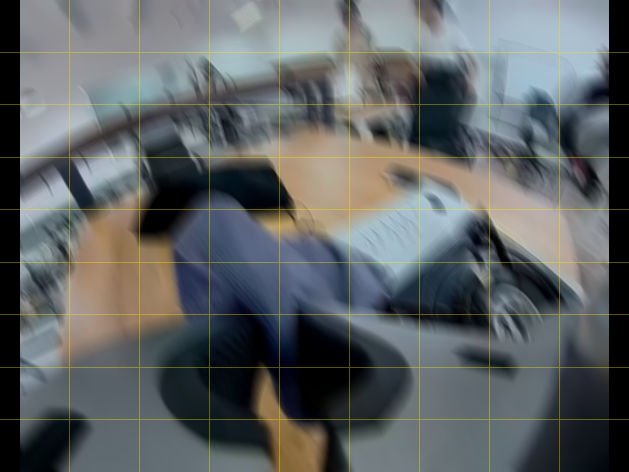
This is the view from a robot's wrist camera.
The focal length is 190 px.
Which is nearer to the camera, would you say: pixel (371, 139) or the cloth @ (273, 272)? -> cloth @ (273, 272)
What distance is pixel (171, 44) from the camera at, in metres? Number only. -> 2.606
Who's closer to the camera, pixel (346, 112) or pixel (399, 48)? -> pixel (346, 112)
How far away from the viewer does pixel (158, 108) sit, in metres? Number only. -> 0.427
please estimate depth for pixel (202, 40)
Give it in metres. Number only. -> 3.073
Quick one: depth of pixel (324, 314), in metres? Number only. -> 0.090
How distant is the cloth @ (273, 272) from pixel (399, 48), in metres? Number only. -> 4.843
